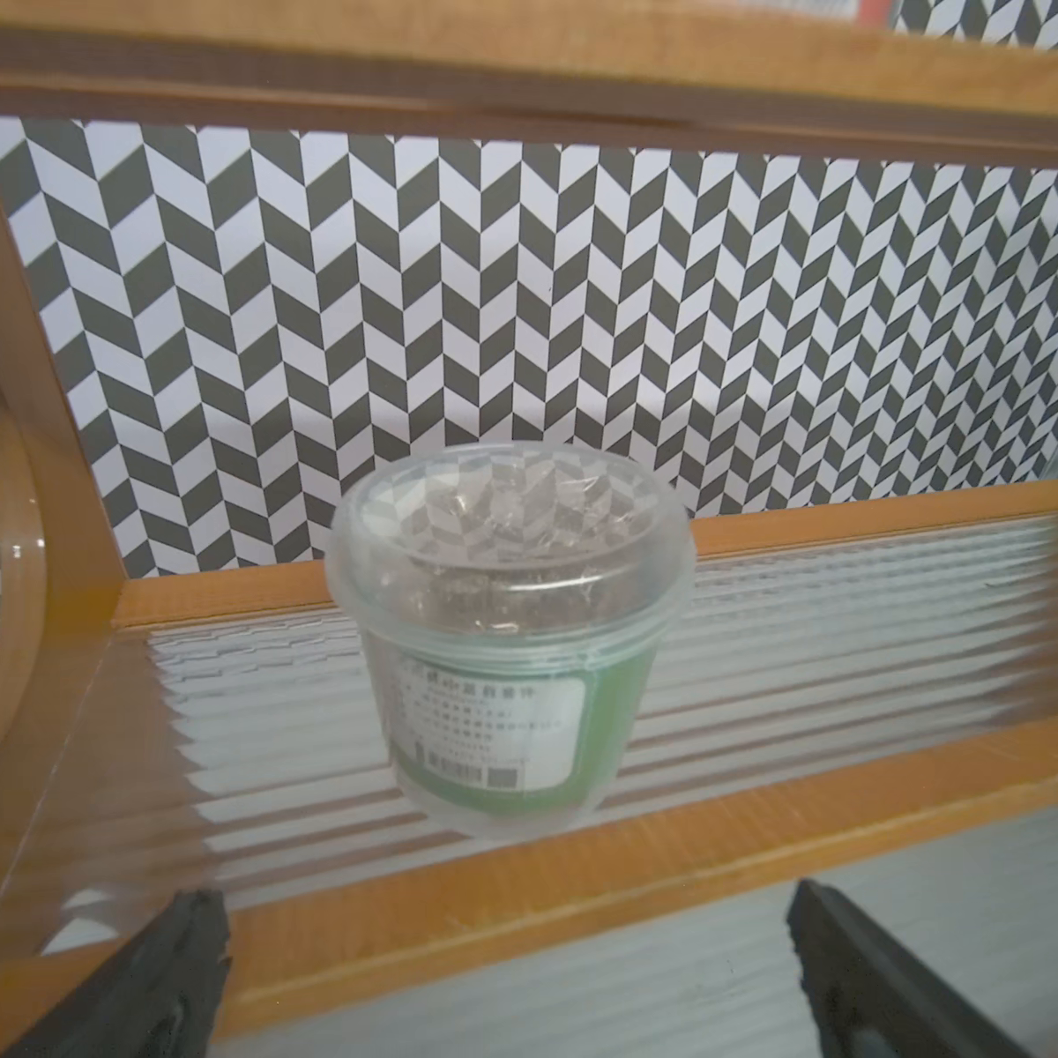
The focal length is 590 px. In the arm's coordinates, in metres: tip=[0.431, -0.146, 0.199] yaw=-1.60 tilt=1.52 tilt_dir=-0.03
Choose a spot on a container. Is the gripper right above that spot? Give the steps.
Container: pixel (505, 659)
Where the gripper would land: (479, 982)
Gap right in the picture ~ 0.004 m
Gap up in the picture ~ 0.024 m
Picture right, in the arm's axes = (cos(yaw), sin(yaw)) = (cos(-1.60), sin(-1.60)) = (-0.029, -1.000)
Picture up, in the arm's axes = (-sin(yaw), cos(yaw)) = (1.000, -0.029)
Move = gap right * picture right + gap up * picture up = 0.004 * (-0.029, -1.000) + 0.024 * (1.000, -0.029) = (0.024, -0.005) m
Goal = tip + move = (0.431, -0.146) + (0.024, -0.005) = (0.455, -0.151) m
Length of the move = sqrt(0.024**2 + (-0.005)**2) = 0.025 m
Lined up (within 0.02 m)? 0.025 >= 0.02, so no
